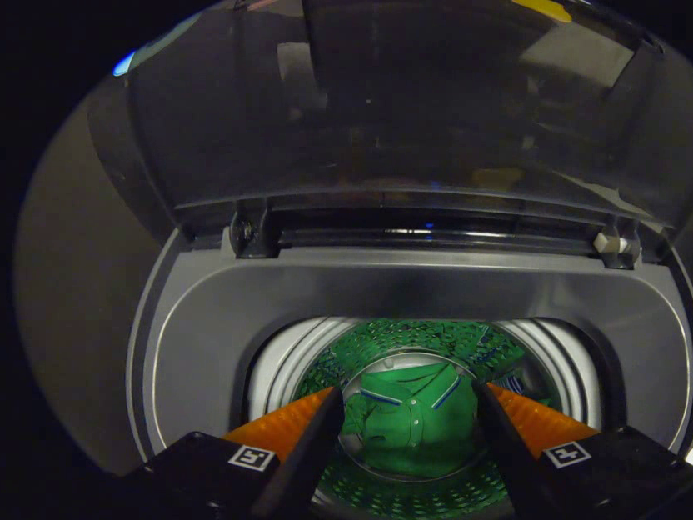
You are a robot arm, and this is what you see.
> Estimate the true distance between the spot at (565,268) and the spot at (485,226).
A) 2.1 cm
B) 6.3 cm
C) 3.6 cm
B
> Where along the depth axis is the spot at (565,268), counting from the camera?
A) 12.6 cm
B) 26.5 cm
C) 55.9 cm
A
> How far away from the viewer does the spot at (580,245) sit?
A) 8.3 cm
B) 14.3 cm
B
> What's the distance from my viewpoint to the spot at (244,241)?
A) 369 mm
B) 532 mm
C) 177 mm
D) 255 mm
C
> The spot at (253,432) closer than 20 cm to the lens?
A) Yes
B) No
A
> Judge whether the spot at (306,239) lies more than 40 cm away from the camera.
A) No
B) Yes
A
